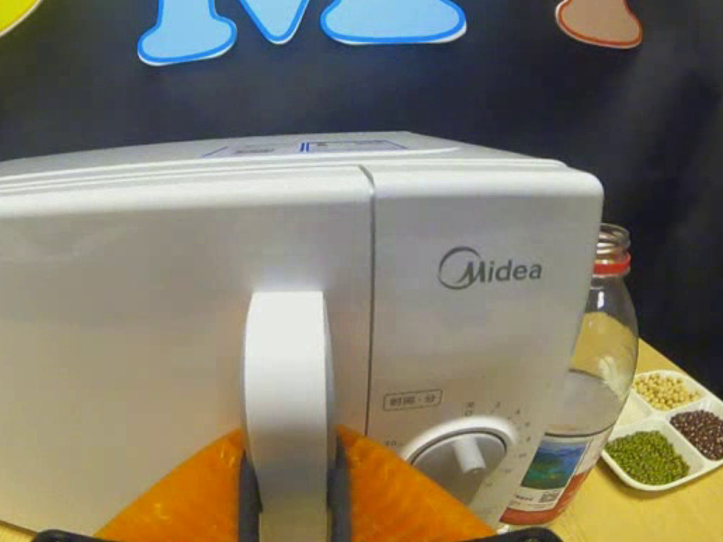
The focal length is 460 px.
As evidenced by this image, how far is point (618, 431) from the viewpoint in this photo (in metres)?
0.304

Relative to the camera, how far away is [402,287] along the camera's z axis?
0.120 meters

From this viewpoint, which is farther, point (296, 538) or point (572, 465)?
point (572, 465)

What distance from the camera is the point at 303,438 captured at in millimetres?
101

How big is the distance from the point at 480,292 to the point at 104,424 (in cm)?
12.8

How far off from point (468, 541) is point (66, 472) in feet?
0.505

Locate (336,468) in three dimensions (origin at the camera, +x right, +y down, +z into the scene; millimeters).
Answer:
(-5, 59, 110)

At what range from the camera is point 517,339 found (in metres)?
0.132

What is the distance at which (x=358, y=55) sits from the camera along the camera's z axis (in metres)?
0.419

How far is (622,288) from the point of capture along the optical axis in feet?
0.554

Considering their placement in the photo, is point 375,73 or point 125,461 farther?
point 375,73

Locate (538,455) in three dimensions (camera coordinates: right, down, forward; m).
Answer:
(0.083, 0.096, 0.184)

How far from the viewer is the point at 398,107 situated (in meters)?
0.441

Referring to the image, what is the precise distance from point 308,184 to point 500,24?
1.455 ft

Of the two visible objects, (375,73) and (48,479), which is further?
(375,73)

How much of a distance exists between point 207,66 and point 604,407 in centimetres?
47.5

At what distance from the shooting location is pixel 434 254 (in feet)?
0.384

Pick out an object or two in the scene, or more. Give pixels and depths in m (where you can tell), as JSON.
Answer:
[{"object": "jar", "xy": [593, 374], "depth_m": 0.171}, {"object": "microwave", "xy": [173, 316], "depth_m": 0.114}, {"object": "divided tray", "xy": [677, 428]}]
